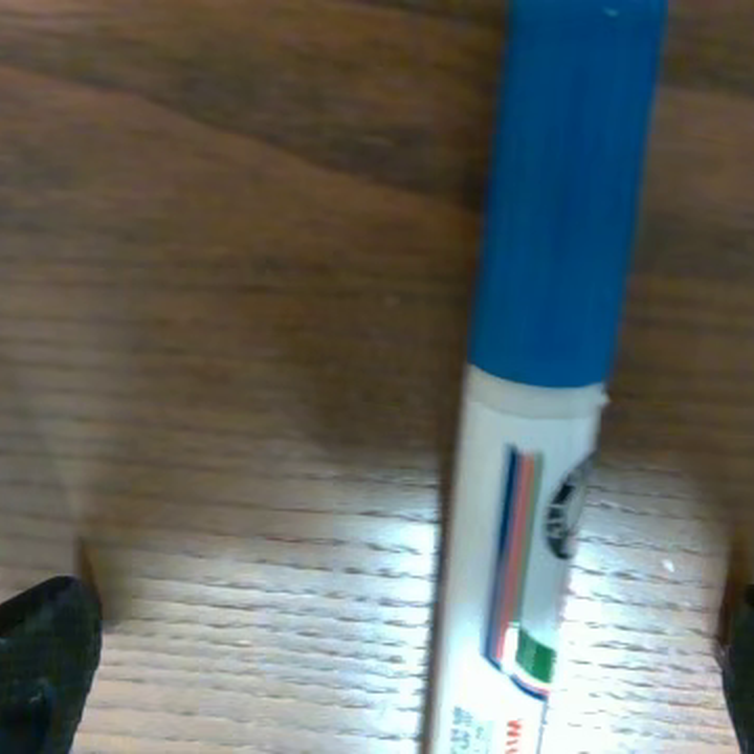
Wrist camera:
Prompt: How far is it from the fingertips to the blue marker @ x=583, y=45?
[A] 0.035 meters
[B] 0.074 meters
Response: [B]

